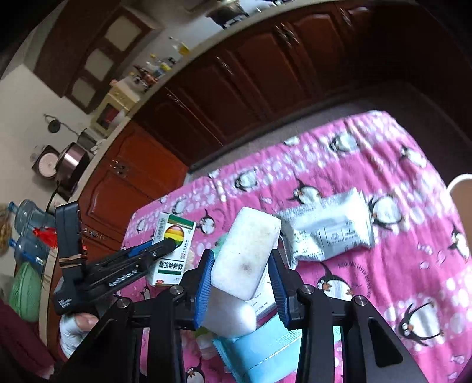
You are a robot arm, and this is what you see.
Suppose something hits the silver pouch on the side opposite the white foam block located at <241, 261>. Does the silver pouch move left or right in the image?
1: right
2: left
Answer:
2
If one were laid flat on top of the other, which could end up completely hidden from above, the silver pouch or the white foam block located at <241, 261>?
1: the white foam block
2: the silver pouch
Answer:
1
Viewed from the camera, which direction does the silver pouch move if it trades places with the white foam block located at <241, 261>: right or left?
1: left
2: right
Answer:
1
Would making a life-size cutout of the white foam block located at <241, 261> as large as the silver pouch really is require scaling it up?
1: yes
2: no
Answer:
1
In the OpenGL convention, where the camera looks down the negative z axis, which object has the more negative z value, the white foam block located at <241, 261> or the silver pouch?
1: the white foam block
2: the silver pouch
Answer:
2
